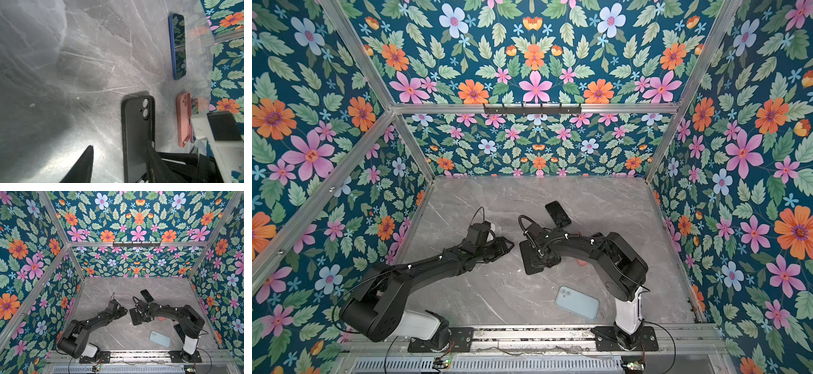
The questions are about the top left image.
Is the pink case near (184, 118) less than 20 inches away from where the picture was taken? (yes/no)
yes
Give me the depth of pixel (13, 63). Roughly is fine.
That's 3 inches.
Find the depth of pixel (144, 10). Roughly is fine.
Looks like 7 inches.
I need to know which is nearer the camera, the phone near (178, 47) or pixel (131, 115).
Pixel (131, 115) sits closer.
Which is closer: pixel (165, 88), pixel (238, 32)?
Pixel (165, 88) is nearer the lens.
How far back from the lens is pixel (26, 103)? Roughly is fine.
About 3 inches from the camera.
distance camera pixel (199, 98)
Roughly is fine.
Approximately 17 inches.
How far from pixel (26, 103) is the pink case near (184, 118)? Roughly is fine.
Somewhere around 15 inches.
